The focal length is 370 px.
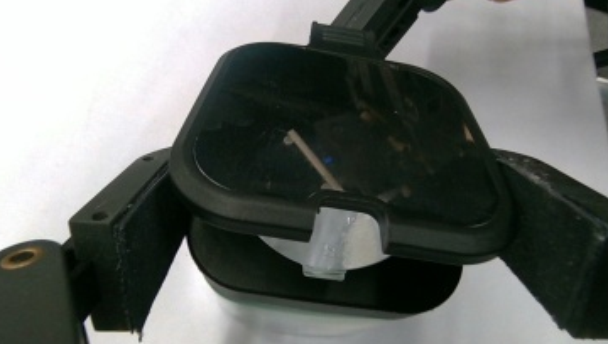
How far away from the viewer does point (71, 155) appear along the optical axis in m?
0.187

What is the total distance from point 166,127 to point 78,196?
5.6 cm

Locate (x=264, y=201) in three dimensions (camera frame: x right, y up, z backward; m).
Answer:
(-0.008, -0.006, -0.072)

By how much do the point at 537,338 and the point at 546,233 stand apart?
0.128 metres

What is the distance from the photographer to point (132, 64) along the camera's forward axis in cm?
21.9

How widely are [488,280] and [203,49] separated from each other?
0.209m

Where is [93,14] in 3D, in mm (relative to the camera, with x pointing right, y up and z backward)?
(-139, 104, -235)

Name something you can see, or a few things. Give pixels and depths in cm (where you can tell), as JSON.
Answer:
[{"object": "clear clip", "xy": [331, 245]}, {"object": "black lid", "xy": [335, 150], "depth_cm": 8.3}]

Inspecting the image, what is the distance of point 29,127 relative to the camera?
0.630 ft

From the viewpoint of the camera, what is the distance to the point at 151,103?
207mm

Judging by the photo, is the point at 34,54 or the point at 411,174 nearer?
the point at 411,174

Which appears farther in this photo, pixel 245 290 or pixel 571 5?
pixel 571 5

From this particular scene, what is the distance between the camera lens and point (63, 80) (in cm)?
20.8

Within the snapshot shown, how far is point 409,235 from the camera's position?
73mm

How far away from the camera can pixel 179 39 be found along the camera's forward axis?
0.232 meters

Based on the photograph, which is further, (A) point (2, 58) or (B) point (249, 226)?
(A) point (2, 58)

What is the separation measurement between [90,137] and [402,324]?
0.184m

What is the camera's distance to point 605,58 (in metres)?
1.113
